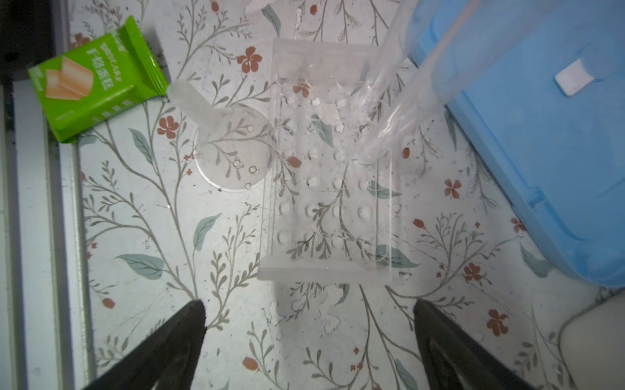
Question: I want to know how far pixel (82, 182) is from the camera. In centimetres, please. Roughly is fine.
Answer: 16

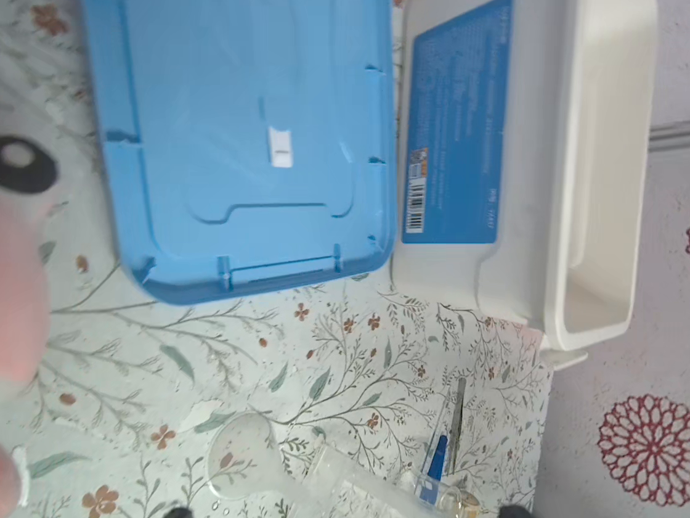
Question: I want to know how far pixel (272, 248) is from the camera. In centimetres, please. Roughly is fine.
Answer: 32

